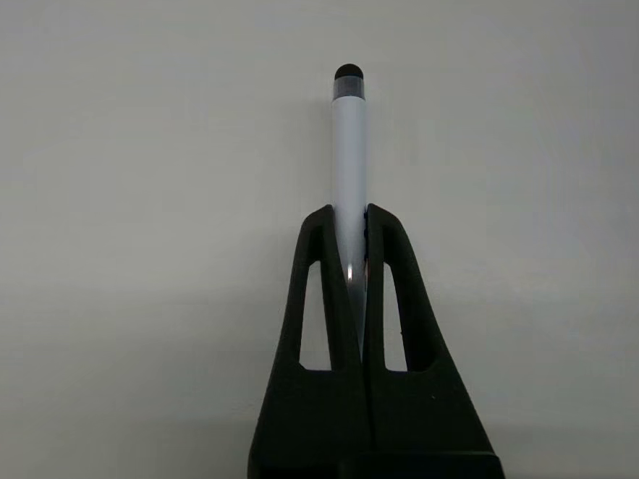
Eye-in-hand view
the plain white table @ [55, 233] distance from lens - 16 cm.
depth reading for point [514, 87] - 18 cm.
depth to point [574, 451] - 16 cm.
